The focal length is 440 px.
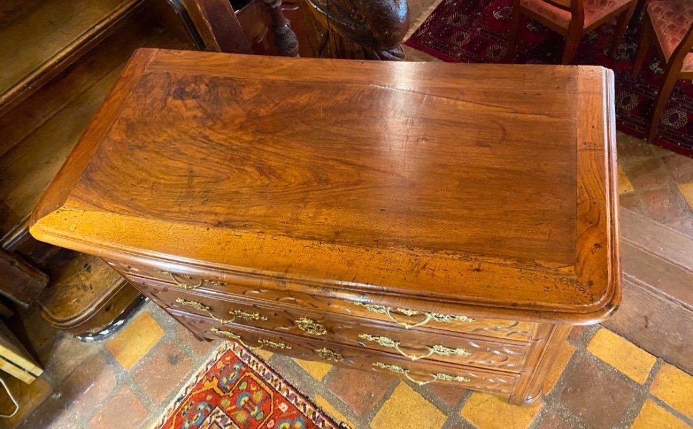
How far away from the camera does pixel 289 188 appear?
914mm

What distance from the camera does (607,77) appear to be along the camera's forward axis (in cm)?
95

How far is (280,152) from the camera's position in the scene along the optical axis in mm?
977

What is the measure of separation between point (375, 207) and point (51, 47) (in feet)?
4.02

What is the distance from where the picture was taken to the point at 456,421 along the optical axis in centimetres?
141

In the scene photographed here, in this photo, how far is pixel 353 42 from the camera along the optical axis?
3.71ft

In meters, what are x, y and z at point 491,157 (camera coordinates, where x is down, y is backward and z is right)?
(-0.11, -0.88, 0.29)

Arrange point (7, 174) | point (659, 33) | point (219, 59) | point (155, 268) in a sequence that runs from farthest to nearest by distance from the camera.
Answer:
point (659, 33)
point (7, 174)
point (219, 59)
point (155, 268)

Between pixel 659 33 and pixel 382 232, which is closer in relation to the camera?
pixel 382 232

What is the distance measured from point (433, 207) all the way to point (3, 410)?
1.78 m

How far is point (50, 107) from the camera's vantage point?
158 cm

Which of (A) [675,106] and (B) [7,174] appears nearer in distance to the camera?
(B) [7,174]

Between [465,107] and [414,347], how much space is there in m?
0.56

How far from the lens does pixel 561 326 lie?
0.85 metres

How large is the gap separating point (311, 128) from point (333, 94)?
111mm

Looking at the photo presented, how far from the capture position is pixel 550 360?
104 cm

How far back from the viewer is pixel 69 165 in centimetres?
105

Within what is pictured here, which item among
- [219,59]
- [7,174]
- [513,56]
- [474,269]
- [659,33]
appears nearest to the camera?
[474,269]

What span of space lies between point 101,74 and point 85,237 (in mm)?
1003

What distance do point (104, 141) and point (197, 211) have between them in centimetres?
37

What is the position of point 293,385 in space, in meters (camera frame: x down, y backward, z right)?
(0.59, -1.53, -0.18)

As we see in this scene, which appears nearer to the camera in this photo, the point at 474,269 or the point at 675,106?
the point at 474,269

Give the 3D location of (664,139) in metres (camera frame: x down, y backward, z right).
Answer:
(-0.33, -1.93, 1.39)
